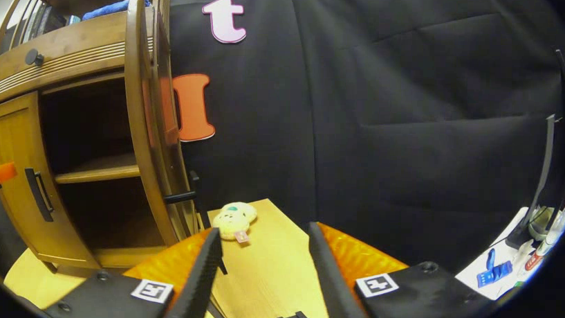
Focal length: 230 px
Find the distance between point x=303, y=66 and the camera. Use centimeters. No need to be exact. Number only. 113
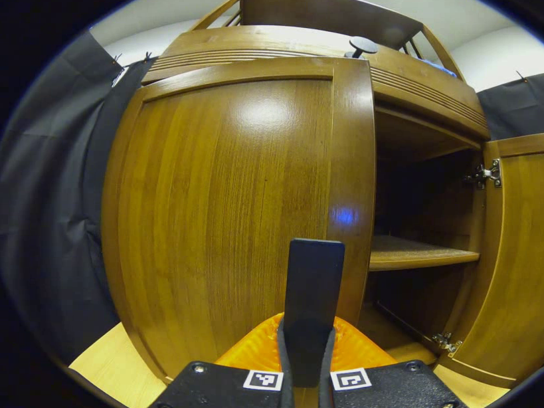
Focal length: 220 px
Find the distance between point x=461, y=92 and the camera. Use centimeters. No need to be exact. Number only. 22
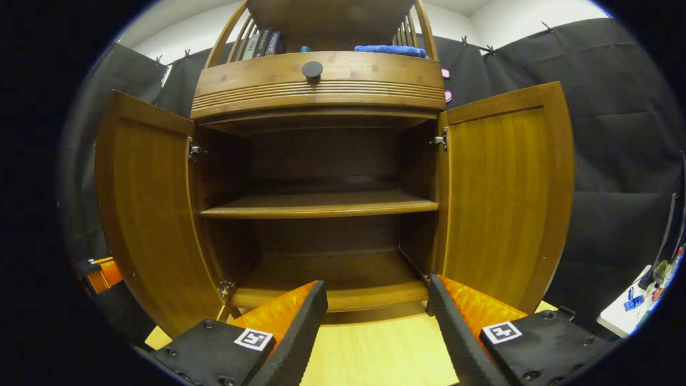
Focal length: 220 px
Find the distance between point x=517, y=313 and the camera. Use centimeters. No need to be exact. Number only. 6
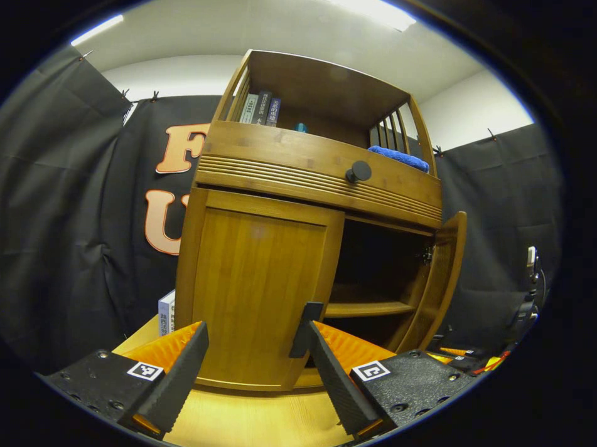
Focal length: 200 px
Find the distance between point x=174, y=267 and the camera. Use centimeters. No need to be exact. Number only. 74
